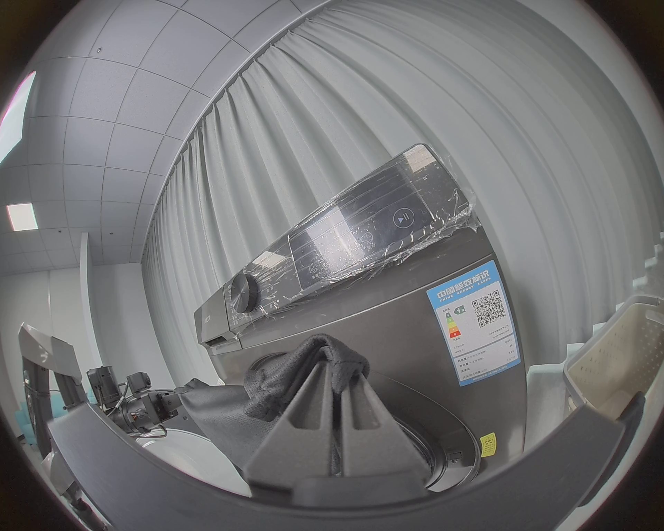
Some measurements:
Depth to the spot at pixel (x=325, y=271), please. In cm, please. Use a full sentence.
Along the camera's viewing axis, the spot at pixel (x=325, y=271) is 18.7 centimetres out.
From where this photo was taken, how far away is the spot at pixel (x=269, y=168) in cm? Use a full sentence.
The spot at pixel (x=269, y=168) has a depth from the camera of 92.0 centimetres.
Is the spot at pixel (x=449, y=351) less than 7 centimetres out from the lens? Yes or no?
no
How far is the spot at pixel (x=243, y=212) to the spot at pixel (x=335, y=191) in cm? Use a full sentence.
The estimated distance from the spot at pixel (x=335, y=191) to the spot at pixel (x=243, y=212) is 63.3 centimetres.
